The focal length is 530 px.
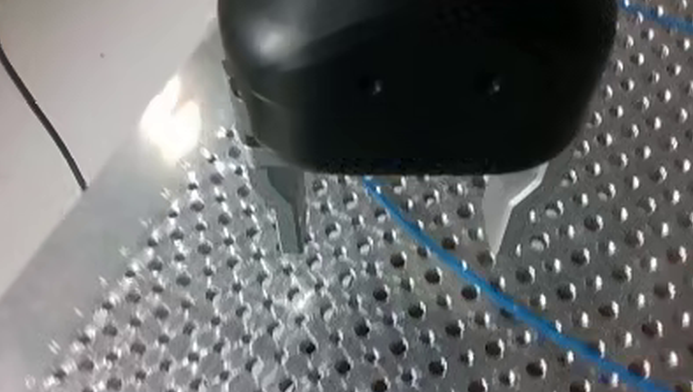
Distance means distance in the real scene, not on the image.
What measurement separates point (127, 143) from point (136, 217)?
0.181 feet

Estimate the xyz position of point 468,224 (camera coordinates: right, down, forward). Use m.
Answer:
(0.065, 0.015, 0.282)

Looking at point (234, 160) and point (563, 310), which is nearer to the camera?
point (563, 310)

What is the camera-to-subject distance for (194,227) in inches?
12.11

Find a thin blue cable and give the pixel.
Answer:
[507, 301]

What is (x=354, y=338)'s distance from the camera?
26.3 centimetres

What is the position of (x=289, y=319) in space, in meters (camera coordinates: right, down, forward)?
(-0.029, 0.063, 0.273)

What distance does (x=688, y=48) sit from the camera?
31.1cm

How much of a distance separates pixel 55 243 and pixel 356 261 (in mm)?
179

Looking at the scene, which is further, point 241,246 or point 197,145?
point 197,145

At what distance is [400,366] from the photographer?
25.4 cm

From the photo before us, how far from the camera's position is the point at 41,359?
11.16 inches

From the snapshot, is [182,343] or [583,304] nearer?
[583,304]

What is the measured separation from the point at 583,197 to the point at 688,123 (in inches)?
2.94

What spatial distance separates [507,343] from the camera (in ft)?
0.824

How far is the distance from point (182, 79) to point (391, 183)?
0.535 feet

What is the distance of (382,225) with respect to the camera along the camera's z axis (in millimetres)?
290

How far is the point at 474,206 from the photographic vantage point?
0.937 feet
